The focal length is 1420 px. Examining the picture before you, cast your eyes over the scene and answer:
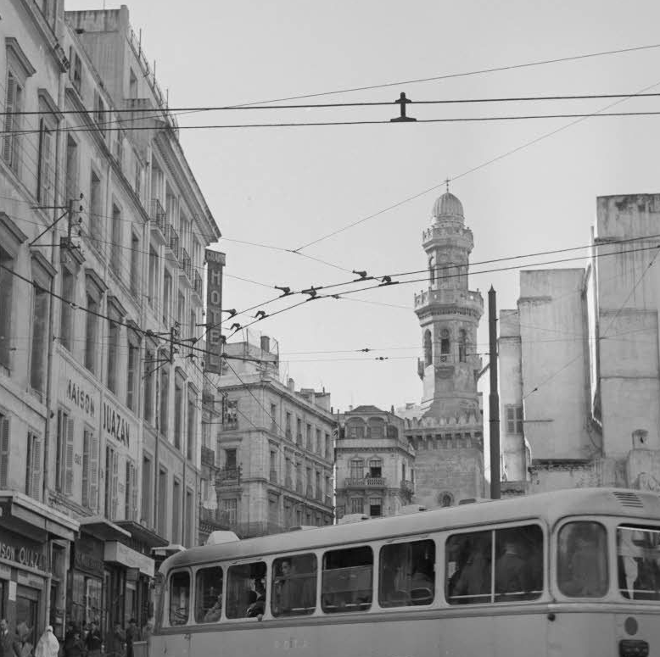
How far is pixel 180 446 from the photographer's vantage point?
178 feet

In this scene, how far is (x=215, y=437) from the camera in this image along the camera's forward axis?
7130cm

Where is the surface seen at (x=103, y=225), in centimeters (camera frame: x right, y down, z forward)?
(-653, -298, 4146)

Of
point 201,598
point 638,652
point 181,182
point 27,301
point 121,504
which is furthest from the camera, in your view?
point 181,182

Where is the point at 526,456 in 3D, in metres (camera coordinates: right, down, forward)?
(9.32, 6.07, 67.30)

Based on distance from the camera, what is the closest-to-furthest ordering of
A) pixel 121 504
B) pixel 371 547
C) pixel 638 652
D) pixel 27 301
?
1. pixel 638 652
2. pixel 371 547
3. pixel 27 301
4. pixel 121 504

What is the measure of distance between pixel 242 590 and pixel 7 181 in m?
15.2

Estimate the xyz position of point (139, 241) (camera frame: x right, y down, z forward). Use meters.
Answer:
(-6.10, -2.79, 45.92)

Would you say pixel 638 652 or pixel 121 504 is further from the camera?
pixel 121 504

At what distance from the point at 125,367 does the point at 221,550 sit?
1003 inches

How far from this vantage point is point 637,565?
13.9m

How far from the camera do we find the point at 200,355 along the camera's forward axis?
188 ft

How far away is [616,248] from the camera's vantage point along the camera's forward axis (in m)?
56.8

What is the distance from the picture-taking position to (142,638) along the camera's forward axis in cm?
4616

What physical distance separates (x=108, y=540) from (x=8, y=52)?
51.5ft

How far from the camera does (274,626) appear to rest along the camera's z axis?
57.3 feet

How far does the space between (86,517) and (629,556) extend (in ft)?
87.5

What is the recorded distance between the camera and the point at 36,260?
33463 mm

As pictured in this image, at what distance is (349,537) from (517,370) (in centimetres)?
5697

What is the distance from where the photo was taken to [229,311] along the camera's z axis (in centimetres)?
2793

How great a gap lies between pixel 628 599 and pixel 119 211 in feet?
104

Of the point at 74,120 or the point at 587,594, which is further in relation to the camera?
the point at 74,120

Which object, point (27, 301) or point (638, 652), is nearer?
point (638, 652)
